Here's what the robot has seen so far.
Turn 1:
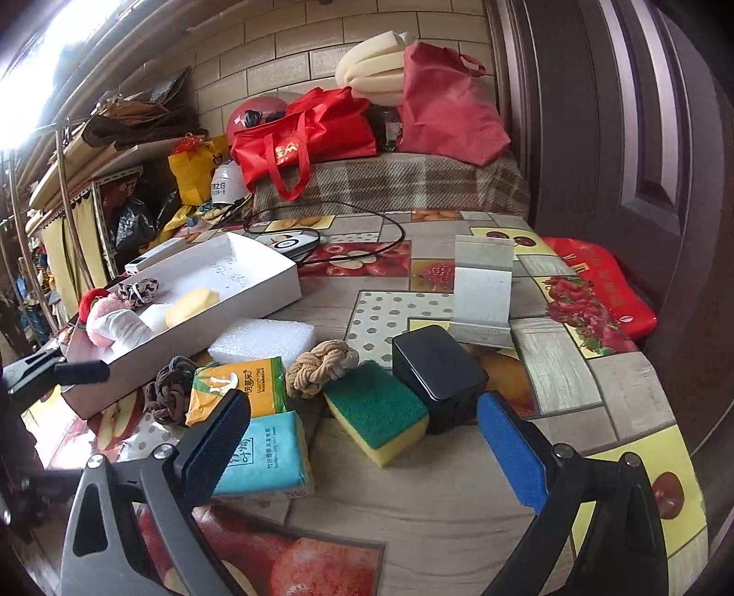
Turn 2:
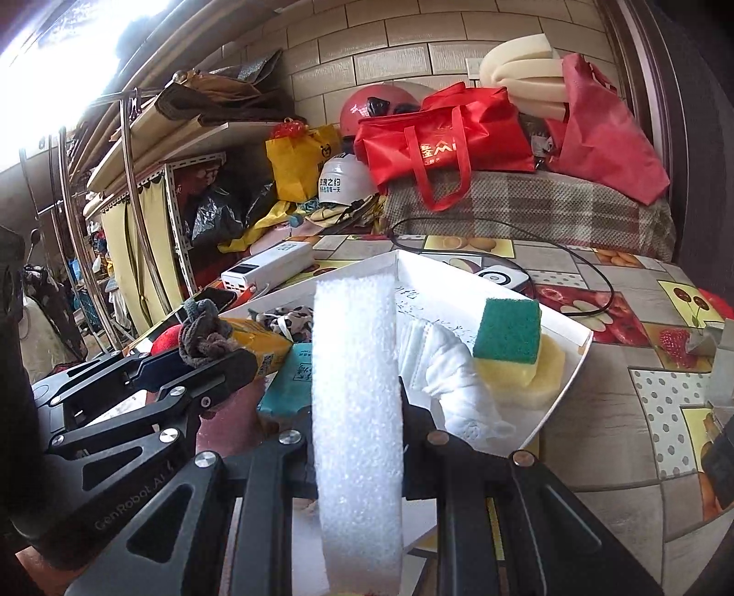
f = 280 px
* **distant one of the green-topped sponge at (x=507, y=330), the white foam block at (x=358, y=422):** green-topped sponge
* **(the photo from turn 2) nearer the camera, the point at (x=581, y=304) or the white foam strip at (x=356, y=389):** white foam strip at (x=356, y=389)
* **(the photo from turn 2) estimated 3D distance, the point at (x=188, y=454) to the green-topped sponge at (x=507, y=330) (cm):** 18
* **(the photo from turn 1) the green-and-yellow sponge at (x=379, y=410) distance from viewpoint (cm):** 15
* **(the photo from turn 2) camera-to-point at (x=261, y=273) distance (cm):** 38
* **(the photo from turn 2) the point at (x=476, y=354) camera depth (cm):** 16
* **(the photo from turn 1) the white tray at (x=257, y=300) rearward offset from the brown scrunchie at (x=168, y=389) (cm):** 11
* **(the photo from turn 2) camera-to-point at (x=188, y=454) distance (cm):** 7
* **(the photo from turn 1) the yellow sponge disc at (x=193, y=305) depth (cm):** 26
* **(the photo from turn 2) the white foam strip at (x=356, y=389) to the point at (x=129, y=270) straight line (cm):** 161
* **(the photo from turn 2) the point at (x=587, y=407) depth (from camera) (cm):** 15
